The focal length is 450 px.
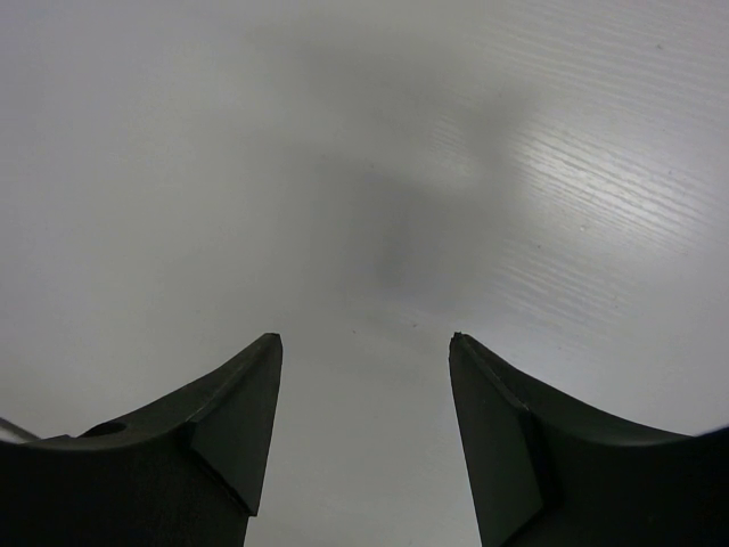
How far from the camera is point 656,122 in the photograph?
0.735 feet

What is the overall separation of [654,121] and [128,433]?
0.260m

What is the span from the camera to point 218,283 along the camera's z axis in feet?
1.031

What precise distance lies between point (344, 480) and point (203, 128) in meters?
0.268

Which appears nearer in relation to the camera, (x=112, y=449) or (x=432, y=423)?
(x=112, y=449)

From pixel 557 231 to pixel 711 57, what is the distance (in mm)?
105

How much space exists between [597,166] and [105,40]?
1.010 ft

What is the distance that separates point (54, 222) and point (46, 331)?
0.097 metres

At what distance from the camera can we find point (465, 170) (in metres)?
0.253

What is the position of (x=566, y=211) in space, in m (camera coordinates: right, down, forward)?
(0.107, -0.037, 0.246)

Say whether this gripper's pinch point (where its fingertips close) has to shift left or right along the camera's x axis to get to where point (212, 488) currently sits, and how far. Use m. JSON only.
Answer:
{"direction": "left", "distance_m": 0.027}

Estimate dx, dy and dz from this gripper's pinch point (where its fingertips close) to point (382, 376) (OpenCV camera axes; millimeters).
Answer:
(9, 44, 155)

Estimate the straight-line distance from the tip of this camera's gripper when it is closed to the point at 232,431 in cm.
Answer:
6.1

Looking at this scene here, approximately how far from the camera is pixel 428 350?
0.290 meters

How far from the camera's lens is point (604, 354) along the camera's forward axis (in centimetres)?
26.4

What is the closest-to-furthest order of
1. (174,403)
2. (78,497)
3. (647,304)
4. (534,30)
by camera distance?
(78,497), (174,403), (534,30), (647,304)

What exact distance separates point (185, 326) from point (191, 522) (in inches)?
11.02

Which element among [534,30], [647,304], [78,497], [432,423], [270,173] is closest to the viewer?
[78,497]

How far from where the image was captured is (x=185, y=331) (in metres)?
0.333

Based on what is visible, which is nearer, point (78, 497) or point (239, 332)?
point (78, 497)

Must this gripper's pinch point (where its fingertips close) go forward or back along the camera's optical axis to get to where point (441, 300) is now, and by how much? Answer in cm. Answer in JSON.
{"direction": "forward", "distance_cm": 13.0}

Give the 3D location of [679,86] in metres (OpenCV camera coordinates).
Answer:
(0.151, -0.095, 0.217)

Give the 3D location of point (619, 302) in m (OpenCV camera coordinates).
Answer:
(0.140, 0.013, 0.253)

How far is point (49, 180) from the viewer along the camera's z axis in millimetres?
324

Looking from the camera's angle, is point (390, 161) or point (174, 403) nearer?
point (174, 403)

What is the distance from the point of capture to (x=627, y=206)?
23.8 cm

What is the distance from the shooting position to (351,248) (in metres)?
0.283
